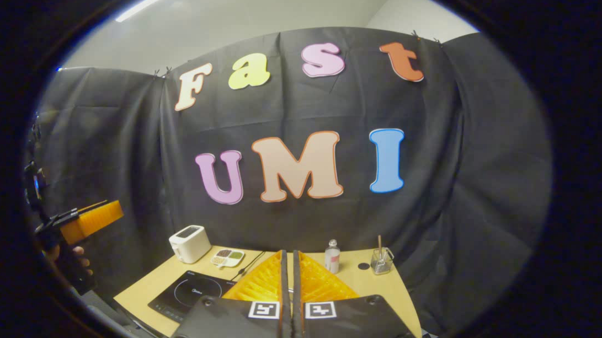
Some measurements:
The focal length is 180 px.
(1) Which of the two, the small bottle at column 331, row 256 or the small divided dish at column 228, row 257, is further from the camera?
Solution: the small divided dish
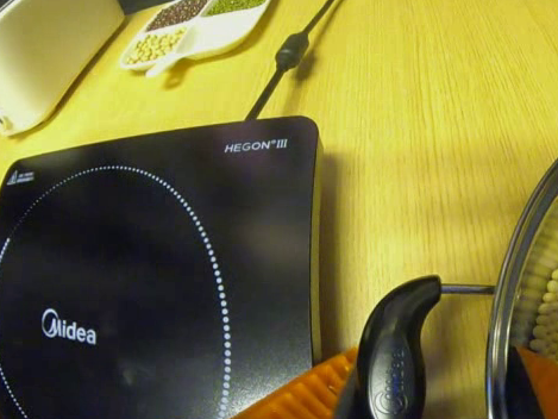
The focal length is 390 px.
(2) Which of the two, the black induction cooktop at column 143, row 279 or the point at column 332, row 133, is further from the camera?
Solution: the point at column 332, row 133
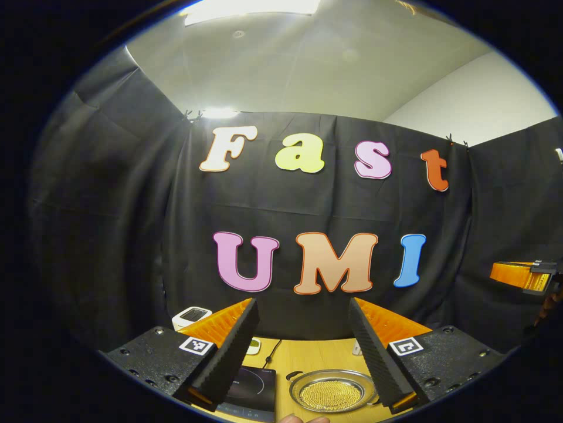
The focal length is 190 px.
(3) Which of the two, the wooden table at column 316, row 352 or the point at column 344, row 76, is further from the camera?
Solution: the point at column 344, row 76
